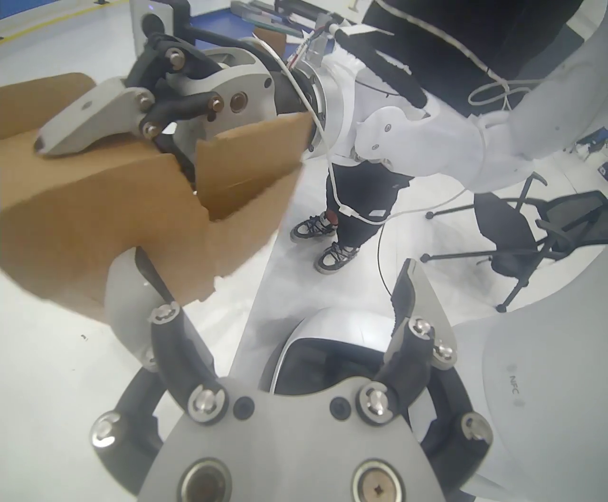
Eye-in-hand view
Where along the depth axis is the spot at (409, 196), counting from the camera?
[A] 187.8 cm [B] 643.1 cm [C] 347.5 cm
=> A
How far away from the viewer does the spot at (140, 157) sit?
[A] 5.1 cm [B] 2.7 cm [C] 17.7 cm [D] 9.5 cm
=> D
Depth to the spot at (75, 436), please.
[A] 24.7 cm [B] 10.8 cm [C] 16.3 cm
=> A
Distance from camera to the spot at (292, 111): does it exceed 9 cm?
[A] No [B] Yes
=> B
